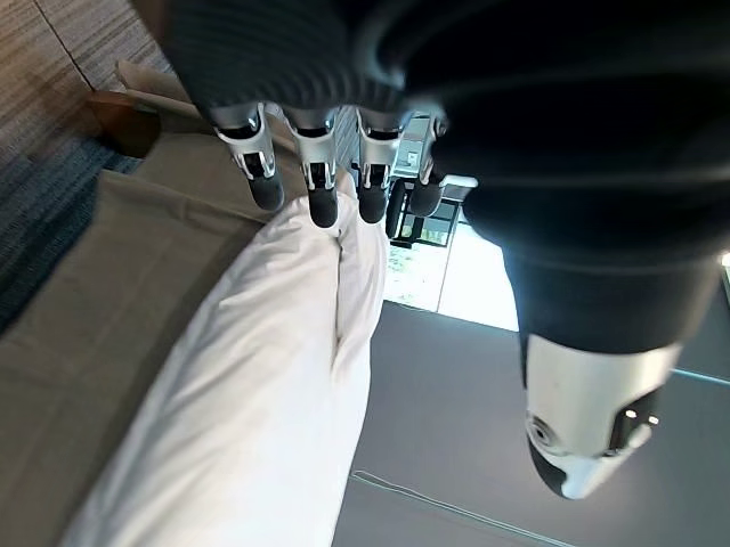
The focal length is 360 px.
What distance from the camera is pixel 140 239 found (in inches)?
18.93

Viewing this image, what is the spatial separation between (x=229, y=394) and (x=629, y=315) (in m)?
0.370

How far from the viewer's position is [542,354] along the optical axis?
0.082 metres

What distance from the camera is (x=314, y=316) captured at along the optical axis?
468 millimetres

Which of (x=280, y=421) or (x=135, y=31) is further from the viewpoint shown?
(x=135, y=31)

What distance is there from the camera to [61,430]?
0.353 m

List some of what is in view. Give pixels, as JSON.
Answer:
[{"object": "duvet", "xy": [285, 376]}]

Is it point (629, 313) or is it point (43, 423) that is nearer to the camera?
point (629, 313)

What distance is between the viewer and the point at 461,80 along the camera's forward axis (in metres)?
0.058

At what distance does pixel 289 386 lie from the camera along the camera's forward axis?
428 mm

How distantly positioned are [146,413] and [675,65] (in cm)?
41.5

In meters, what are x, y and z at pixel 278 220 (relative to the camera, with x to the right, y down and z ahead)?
(-0.118, -0.094, 0.451)

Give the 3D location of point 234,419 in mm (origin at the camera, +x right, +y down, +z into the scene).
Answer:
(-141, 129, 364)

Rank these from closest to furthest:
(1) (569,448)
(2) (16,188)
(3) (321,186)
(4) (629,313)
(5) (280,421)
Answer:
(4) (629,313) → (1) (569,448) → (3) (321,186) → (5) (280,421) → (2) (16,188)

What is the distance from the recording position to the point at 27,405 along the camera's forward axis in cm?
36.5

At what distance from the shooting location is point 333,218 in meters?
0.170

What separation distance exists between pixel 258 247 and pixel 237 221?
93 mm
